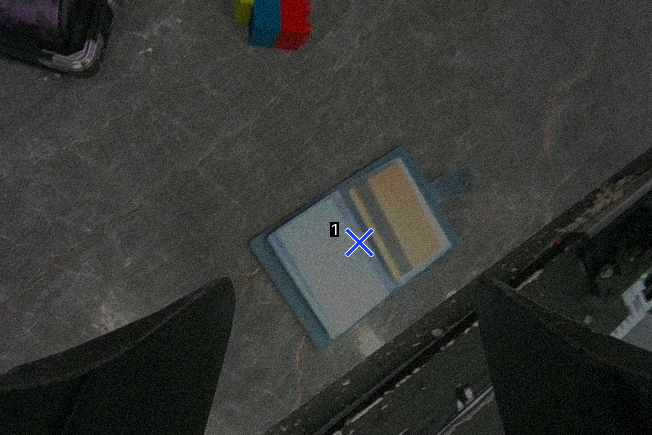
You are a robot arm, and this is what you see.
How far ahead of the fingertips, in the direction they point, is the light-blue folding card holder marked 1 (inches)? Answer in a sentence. Only counting the approach direction, the light-blue folding card holder marked 1 is forward of the fingertip plane by 5.2 in.
